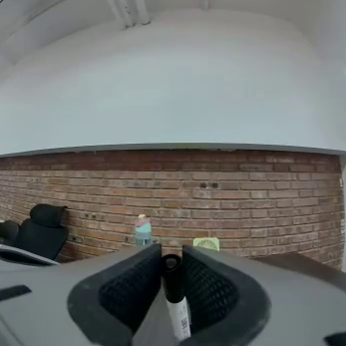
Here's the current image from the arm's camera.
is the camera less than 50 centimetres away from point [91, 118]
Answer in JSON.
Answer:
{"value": false}
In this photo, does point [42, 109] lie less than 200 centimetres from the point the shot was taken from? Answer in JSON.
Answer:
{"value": true}
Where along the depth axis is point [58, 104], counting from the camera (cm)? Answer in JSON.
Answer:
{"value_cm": 104.5}
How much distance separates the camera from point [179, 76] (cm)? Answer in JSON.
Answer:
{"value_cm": 95.2}
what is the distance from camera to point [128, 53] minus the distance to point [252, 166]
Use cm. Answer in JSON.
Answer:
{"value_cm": 16.4}
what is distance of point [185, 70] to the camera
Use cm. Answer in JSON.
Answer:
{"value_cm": 96.1}
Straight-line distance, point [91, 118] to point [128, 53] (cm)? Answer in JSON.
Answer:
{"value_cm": 67.6}
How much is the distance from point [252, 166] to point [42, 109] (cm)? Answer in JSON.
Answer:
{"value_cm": 180.3}
